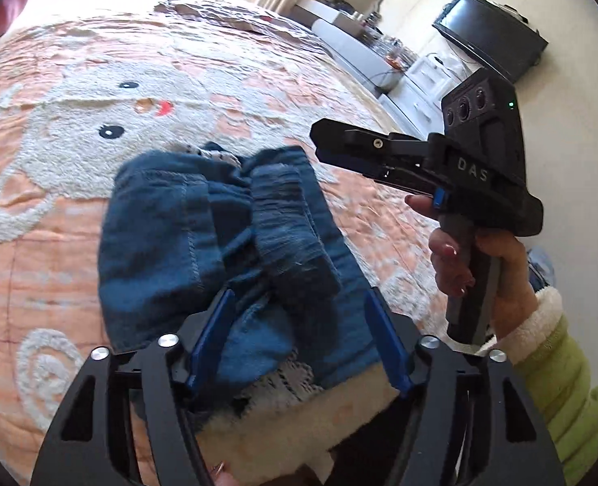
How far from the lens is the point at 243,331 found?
0.374 ft

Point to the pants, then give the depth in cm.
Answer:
(201,249), 12.4 cm

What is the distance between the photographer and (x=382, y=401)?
0.631ft

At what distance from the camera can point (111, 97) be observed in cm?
20.4

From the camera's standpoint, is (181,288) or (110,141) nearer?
(181,288)

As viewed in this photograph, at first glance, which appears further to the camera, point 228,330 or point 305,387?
point 305,387

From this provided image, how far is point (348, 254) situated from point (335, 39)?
6.895 ft

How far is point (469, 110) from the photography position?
0.137 metres

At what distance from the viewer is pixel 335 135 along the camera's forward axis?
13.0 centimetres

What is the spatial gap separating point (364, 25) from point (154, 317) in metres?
2.580

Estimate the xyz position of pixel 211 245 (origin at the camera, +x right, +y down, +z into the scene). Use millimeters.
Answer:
(-46, 2, 126)

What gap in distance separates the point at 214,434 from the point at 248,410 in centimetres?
2.9

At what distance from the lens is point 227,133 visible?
267mm

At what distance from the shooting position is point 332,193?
0.306 m

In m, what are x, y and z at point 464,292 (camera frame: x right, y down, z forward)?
(0.122, 0.038, 0.153)

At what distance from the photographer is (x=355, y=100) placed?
1.916 ft

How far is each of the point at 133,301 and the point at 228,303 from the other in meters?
0.048
